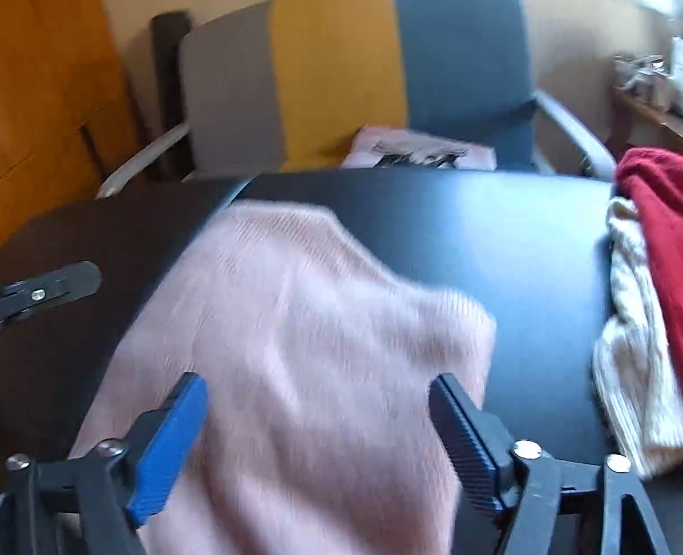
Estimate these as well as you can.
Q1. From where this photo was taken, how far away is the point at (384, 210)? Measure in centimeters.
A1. roughly 43.4 centimeters

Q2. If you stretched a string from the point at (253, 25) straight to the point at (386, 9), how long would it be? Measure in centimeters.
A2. roughly 44.3 centimeters

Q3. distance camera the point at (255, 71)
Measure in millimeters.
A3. roughly 1037 millimeters

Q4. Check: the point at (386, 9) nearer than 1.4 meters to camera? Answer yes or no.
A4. yes

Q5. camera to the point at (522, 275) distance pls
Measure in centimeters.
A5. roughly 31.7 centimeters

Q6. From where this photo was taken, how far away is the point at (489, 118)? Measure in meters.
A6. roughly 0.998 meters

